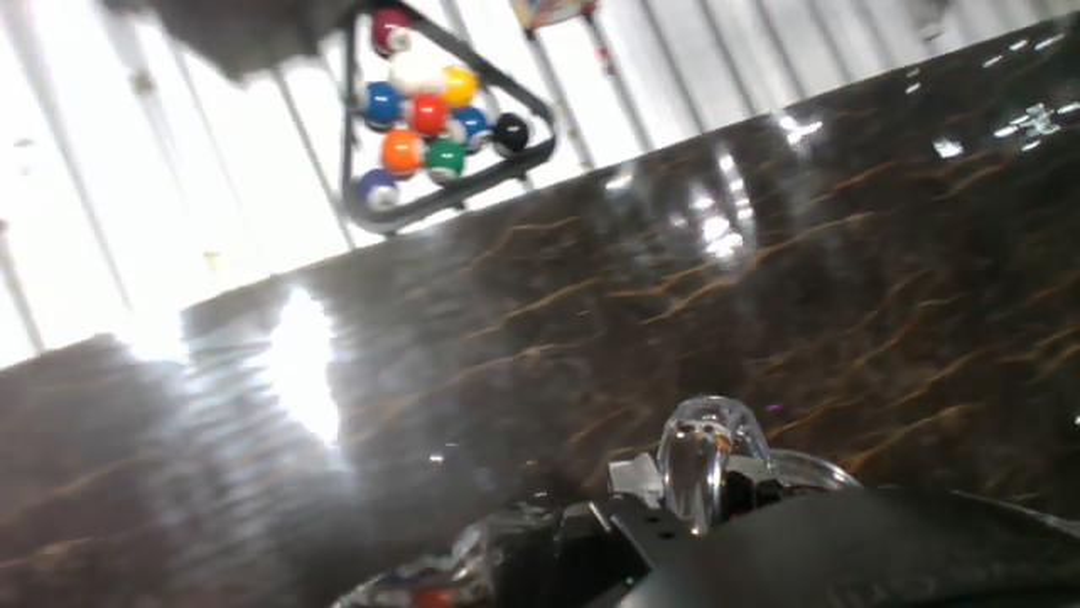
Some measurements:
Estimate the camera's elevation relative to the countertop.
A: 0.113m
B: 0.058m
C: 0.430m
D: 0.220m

C

